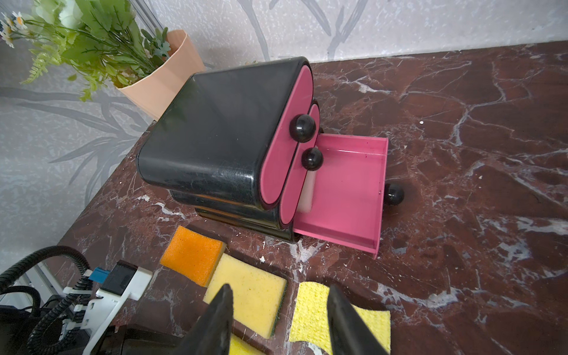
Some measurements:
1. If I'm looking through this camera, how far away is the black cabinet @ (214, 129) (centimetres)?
23.0
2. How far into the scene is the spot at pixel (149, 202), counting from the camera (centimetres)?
49.4
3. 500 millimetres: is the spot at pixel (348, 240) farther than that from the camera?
no
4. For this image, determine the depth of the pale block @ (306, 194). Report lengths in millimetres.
314
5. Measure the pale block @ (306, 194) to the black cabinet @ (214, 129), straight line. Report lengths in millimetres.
164
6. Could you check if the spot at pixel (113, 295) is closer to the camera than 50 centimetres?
yes
